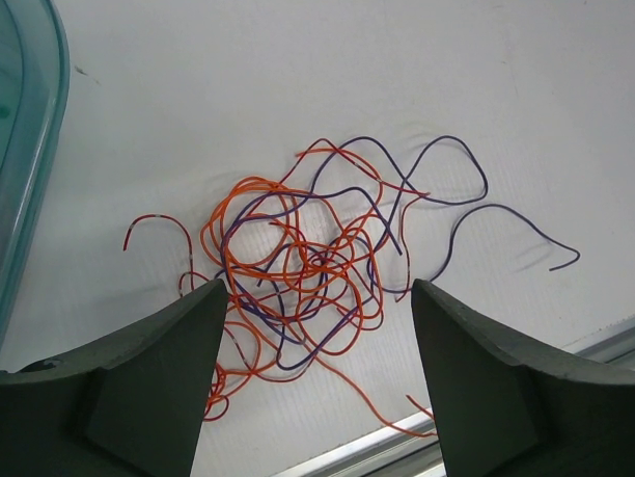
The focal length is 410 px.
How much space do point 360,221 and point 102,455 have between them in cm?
22.3

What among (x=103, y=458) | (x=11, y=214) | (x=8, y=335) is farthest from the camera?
(x=8, y=335)

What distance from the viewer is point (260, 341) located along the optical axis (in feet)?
0.844

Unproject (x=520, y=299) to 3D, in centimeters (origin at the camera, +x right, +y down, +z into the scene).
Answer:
(15.2, 4.7, 30.4)

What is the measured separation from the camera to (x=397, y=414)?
278 millimetres

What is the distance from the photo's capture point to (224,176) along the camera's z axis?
25.6 cm

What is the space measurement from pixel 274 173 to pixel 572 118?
0.246m

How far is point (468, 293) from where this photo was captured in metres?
0.294

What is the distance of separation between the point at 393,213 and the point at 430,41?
0.131 meters

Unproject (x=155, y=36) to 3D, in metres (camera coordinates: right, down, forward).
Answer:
(-0.102, -0.125, 0.250)

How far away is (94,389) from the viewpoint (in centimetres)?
6.5

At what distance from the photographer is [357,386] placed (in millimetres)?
271

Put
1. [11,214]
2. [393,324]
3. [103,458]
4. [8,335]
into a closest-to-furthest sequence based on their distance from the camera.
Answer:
[103,458] < [11,214] < [8,335] < [393,324]

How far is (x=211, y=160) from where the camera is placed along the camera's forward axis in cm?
25.4

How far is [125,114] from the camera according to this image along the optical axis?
24.4 centimetres

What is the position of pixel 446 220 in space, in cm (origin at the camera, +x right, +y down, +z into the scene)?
(9.1, -1.2, 29.2)

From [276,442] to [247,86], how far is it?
230 millimetres

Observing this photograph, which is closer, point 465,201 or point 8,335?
point 8,335

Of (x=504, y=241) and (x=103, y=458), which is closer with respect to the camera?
(x=103, y=458)

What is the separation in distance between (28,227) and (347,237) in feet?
0.563

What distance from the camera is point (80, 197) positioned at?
235 millimetres

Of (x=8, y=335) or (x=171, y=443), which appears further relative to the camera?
(x=8, y=335)

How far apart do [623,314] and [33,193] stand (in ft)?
1.343
